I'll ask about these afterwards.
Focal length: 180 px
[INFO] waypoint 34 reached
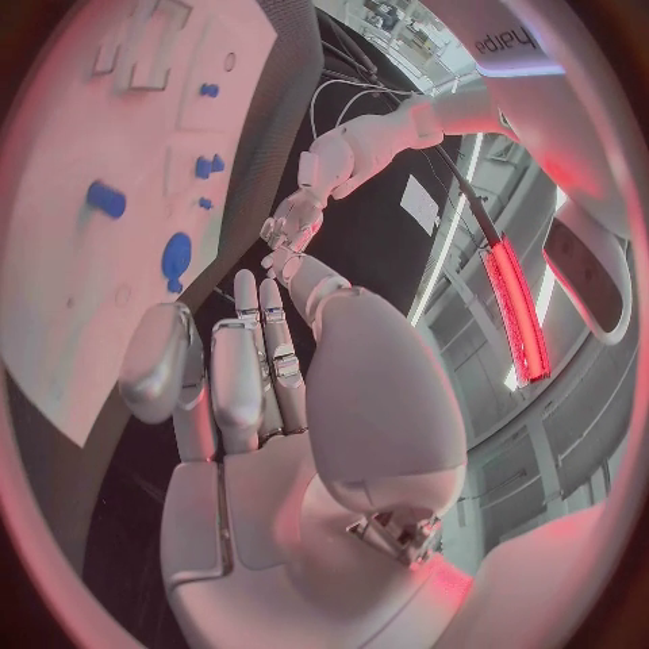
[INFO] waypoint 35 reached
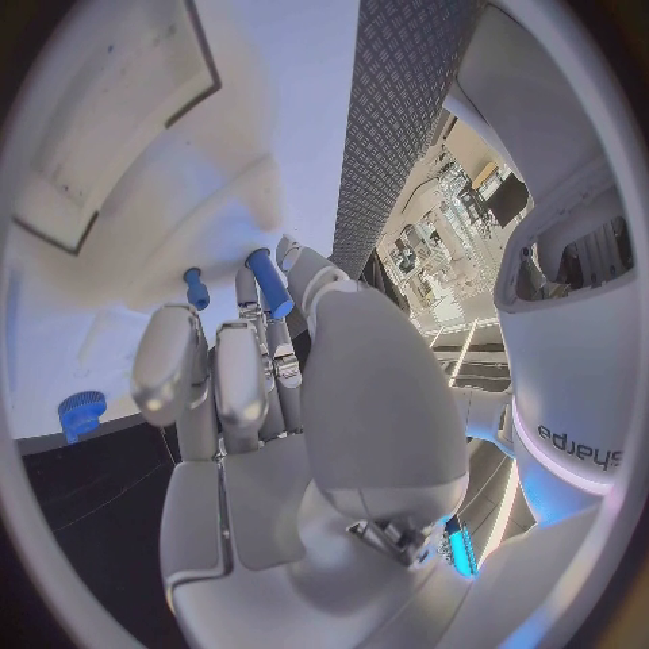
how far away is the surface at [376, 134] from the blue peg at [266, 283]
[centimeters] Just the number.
12.5
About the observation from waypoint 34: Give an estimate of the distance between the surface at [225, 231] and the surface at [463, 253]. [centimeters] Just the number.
354.4
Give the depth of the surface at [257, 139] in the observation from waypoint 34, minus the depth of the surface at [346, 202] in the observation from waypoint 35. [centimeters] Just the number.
14.3
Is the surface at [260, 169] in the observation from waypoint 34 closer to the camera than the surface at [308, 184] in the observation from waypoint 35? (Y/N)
N
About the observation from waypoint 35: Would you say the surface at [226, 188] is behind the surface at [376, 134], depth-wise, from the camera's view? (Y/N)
N
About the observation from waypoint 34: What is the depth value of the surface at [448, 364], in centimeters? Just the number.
240.6
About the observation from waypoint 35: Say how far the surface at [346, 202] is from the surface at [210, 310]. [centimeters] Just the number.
15.1
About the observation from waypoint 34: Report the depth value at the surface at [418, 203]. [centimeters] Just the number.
94.7
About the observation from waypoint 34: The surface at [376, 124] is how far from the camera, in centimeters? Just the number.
28.4
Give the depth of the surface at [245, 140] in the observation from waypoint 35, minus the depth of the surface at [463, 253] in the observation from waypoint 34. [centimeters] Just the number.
-241.1
